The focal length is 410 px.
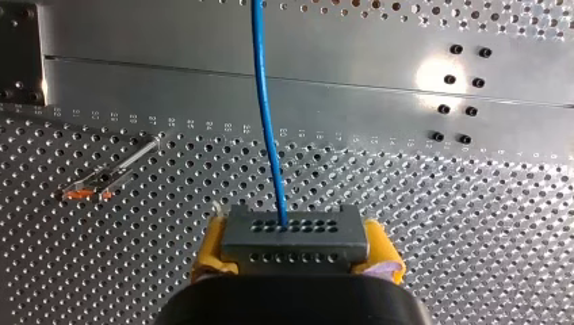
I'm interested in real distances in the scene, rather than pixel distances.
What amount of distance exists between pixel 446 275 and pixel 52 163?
47.1 centimetres

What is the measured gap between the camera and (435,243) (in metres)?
0.483

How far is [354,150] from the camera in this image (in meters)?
0.447

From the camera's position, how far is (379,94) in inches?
16.86

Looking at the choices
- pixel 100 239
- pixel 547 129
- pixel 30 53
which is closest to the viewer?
pixel 30 53

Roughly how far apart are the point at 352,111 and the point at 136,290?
1.096 ft

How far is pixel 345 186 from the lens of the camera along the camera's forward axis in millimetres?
459

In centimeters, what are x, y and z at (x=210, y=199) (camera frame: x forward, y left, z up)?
(46.3, 8.9, -2.9)

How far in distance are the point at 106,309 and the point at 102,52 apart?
30.6cm

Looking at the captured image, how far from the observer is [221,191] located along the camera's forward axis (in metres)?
0.460

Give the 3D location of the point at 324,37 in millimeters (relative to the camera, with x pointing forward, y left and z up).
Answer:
(411, -36, 137)

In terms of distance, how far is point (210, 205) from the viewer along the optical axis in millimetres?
465

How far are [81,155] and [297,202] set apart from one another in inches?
9.58

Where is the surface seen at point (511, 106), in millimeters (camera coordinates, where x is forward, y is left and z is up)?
(433, -235, 71)

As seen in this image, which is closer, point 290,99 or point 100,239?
point 290,99

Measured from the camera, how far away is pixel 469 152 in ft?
1.471

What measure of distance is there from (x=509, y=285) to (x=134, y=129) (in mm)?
476

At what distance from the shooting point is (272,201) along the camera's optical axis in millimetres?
464

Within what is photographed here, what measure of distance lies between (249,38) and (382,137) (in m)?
0.174

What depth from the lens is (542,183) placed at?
0.460m

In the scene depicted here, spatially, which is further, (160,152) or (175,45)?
(160,152)

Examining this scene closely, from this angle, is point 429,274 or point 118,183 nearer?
point 118,183

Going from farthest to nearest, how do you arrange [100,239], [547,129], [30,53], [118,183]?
[100,239] → [547,129] → [30,53] → [118,183]
